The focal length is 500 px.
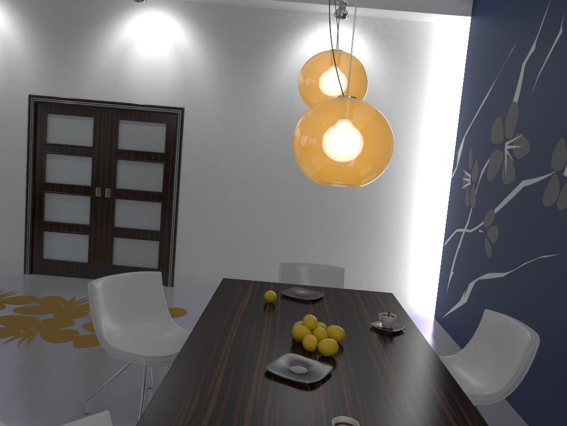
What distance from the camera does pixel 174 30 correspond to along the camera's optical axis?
550 centimetres

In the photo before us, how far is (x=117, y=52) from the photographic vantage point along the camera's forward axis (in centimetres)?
554

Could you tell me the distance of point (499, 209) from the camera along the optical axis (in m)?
4.01

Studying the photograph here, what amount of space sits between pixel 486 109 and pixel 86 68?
4226 millimetres

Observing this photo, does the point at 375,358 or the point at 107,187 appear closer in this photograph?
the point at 375,358

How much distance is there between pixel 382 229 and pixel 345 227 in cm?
42

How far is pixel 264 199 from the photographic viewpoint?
5682 millimetres

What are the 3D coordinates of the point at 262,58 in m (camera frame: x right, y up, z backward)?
(-0.24, 1.70, -5.51)

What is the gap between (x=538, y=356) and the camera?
3.23m

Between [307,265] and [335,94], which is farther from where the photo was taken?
[307,265]

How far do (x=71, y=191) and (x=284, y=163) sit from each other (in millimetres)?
2466

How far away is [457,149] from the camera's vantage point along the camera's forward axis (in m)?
5.18

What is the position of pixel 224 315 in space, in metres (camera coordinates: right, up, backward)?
(-0.30, -0.52, -2.54)

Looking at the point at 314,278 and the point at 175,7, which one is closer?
the point at 314,278

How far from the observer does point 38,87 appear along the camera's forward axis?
560cm

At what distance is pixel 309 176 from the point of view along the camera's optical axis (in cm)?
174

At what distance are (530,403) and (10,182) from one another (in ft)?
18.3

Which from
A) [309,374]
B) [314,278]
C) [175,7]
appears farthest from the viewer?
[175,7]

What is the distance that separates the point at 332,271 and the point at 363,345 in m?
1.59

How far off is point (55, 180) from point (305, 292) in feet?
12.9

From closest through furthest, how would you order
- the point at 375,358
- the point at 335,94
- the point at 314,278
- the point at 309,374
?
the point at 309,374
the point at 375,358
the point at 335,94
the point at 314,278

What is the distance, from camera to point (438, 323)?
528 cm

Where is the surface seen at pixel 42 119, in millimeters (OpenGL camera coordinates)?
(-2727, 1057, -5656)
